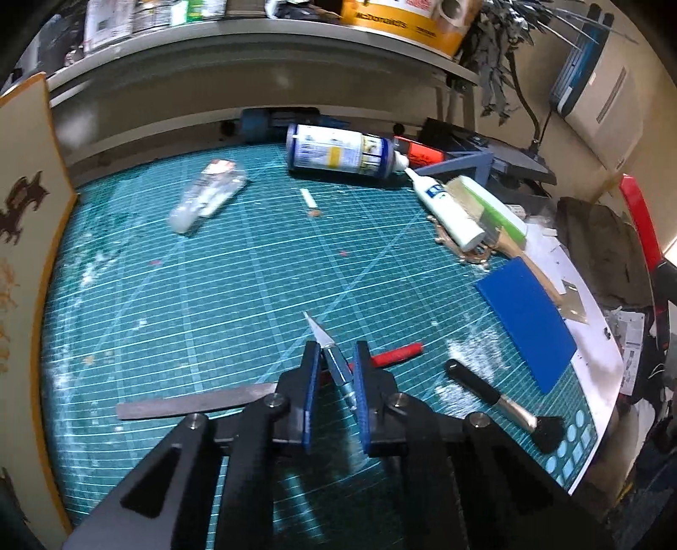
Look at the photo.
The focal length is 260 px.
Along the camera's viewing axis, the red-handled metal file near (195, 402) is 10.7 cm out.
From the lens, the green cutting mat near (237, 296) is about 14.6 cm away.
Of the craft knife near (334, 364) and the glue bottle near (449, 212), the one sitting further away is the glue bottle.
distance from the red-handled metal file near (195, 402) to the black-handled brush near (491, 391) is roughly 16.9 cm
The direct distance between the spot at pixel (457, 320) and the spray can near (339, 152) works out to 16.5 cm.
